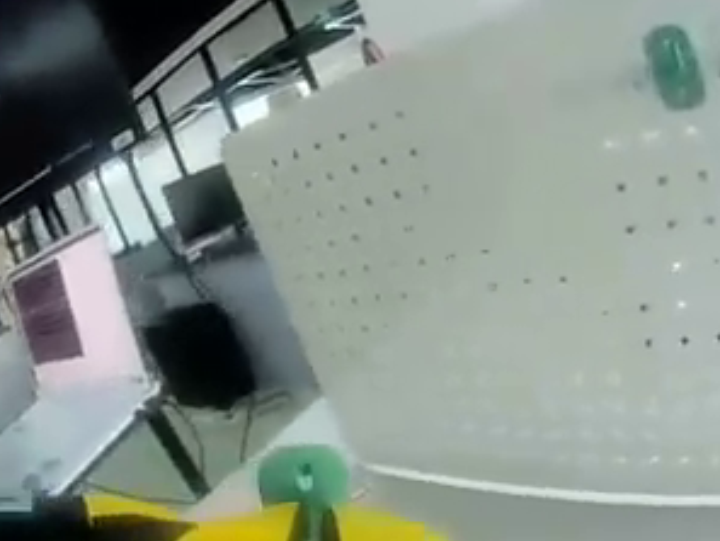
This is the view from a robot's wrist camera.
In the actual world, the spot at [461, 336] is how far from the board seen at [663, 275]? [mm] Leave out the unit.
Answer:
160
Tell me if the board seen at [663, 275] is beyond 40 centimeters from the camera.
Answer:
no
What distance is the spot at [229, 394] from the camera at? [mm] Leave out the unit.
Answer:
2661
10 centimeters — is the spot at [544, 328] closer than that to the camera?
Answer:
no
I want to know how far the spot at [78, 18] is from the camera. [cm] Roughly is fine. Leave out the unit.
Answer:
47
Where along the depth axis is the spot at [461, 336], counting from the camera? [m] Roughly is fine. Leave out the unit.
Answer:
0.38
